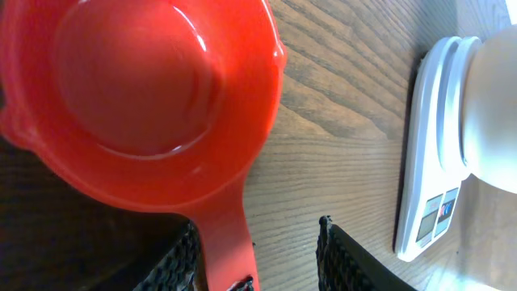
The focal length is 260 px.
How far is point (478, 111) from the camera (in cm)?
20.6
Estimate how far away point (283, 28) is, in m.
0.125
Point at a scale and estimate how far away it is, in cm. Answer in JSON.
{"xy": [428, 194], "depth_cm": 23.4}
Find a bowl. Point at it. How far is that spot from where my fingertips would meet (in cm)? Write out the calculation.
Where the fingertips would meet: at (258, 238), depth ≈ 9.5 cm
Bowl: at (493, 106), depth ≈ 19.8 cm
Ahead = object depth − fingertip depth = 19.8 − 9.5 = 10.3 cm
Right of the fingertips ≈ 17.8 cm
Down from the fingertips ≈ -6.4 cm
Total distance = √(ahead² + right² + down²) = √(10.3² + 17.8² + (-6.4)²) = 21.5 cm
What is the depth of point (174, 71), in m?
0.084
